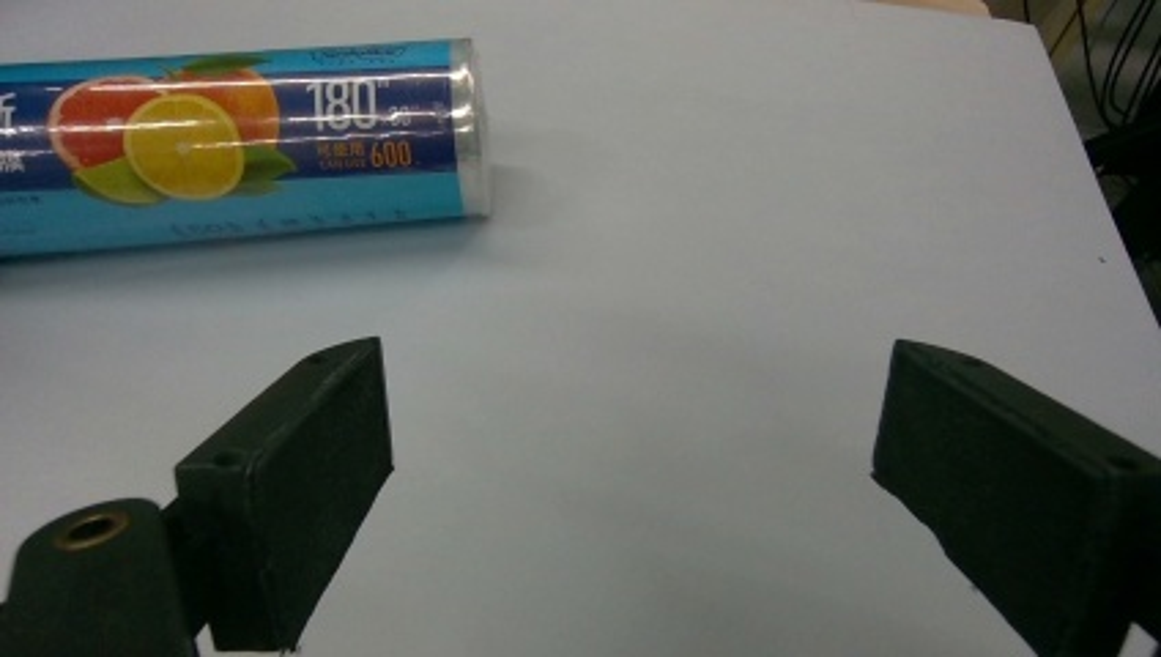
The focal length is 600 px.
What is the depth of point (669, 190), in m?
0.23
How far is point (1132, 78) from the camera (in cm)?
129.8
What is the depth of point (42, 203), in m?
0.18
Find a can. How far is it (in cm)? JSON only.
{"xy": [223, 143], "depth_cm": 17.6}
